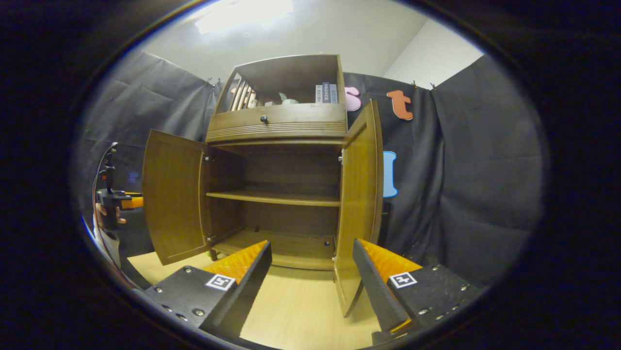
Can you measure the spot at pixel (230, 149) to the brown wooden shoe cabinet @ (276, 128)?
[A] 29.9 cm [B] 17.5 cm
A

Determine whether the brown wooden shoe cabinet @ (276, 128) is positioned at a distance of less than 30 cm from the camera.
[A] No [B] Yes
A

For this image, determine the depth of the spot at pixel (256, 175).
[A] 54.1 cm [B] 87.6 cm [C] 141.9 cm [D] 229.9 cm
B

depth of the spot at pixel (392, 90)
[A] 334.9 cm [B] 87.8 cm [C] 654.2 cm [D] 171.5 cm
B

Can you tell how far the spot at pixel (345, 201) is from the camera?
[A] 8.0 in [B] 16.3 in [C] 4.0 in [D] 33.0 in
B

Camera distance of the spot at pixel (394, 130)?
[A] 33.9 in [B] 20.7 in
A

